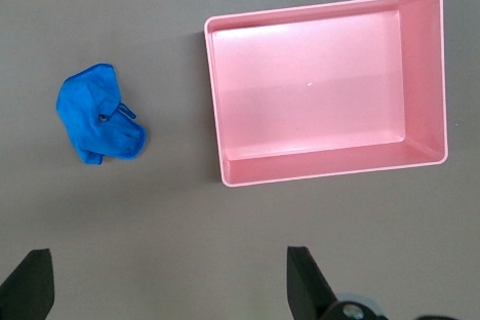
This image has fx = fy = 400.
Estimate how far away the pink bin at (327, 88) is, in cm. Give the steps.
Physical size: about 33.4 cm
Edge pixels: (214, 102), (443, 76)
Size in pixels = sqrt((443 - 214)^2 + (102 - 76)^2) = 230 px
Distance from the camera = focal length * physical size / size in pixels = 400 * 33.4 / 230 = 58.1 cm
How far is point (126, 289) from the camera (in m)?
0.704
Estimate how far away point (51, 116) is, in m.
0.666
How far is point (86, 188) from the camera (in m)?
0.681
